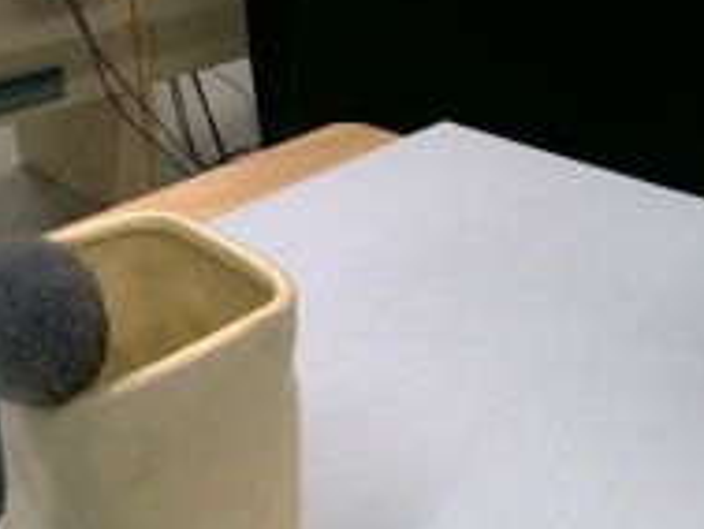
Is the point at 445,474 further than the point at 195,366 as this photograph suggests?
Yes

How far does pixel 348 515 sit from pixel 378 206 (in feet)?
0.851

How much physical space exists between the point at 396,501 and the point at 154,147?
5.084ft

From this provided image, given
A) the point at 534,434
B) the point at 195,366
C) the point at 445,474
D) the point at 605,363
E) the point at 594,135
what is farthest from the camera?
the point at 594,135

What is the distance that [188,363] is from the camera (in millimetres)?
193

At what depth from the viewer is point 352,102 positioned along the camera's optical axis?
1.417 meters

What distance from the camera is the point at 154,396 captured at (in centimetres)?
19.0

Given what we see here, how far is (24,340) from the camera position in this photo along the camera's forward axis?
0.150 m

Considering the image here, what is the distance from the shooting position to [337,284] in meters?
0.436

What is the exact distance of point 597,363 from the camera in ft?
1.246

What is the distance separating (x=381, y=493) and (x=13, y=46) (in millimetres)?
1362

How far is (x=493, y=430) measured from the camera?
0.337m

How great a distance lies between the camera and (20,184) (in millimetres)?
2000

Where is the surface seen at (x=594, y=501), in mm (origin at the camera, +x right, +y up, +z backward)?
(90, -88, -304)

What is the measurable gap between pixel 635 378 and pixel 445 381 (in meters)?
0.086

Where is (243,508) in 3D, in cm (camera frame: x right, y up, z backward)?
(-3.1, -7.1, -23.0)

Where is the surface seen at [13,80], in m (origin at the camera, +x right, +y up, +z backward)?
(-0.619, 0.336, -1.448)

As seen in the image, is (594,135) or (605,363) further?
(594,135)

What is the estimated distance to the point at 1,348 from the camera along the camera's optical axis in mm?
150

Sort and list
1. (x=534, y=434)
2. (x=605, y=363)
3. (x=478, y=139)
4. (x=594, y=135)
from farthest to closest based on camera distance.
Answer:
(x=594, y=135)
(x=478, y=139)
(x=605, y=363)
(x=534, y=434)

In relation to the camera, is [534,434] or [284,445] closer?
[284,445]

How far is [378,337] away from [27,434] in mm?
227

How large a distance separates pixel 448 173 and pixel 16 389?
44.0 centimetres
